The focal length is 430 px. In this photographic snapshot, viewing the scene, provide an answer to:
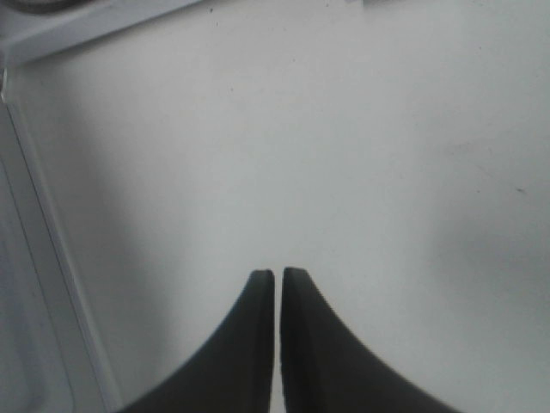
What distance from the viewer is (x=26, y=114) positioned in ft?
1.293

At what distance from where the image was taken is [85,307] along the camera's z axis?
335 mm

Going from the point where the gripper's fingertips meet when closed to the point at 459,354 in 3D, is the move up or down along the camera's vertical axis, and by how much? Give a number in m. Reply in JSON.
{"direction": "down", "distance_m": 0.051}

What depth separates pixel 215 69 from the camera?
30.2 centimetres

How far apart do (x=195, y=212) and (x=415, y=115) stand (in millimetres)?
156

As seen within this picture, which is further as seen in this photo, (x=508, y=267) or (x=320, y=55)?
(x=320, y=55)

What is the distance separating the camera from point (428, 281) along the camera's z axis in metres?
0.225

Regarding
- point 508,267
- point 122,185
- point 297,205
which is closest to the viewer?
point 508,267

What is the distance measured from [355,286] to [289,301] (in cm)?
15.3

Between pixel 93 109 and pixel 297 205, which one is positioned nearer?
pixel 297 205

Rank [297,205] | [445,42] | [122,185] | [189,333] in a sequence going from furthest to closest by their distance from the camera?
[122,185] → [189,333] → [297,205] → [445,42]

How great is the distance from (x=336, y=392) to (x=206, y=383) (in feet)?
0.065

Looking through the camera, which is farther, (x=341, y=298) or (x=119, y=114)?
(x=119, y=114)

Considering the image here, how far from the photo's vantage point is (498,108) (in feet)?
0.716

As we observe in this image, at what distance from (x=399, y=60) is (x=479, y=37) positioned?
4.1 cm

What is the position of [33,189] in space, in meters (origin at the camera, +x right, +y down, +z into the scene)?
(-0.207, 0.000, 0.372)

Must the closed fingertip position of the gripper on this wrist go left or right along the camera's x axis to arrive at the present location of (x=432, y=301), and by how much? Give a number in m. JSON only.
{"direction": "right", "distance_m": 0.081}

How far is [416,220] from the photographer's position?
23.1 cm

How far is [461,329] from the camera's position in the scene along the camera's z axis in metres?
0.216

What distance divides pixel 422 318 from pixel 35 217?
12.25 inches

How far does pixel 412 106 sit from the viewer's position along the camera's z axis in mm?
238

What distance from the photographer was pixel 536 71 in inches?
8.34

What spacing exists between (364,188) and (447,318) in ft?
0.260

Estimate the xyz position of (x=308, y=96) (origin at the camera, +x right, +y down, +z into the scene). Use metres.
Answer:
(0.021, -0.058, 0.267)

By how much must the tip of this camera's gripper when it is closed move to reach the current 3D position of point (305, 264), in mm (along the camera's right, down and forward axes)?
(18, 14, 136)

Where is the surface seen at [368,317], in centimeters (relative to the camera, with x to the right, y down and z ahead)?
(5.1, 7.1, 23.7)

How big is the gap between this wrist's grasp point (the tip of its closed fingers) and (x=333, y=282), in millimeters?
134
